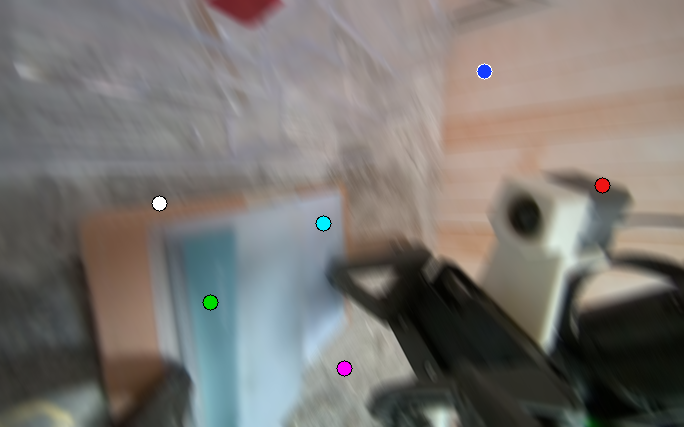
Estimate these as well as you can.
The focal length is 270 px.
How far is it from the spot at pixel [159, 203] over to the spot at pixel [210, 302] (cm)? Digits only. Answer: 4.0
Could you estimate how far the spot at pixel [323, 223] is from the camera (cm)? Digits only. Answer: 17.2
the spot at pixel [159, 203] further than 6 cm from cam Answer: yes
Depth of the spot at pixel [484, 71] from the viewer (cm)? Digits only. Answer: 63.2
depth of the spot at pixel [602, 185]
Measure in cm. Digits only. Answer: 13.9
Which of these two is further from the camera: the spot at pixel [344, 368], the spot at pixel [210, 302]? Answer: spot at pixel [344, 368]
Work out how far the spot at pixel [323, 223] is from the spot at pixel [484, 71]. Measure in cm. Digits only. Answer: 63.6
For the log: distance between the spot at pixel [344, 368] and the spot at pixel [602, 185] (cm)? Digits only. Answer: 20.1
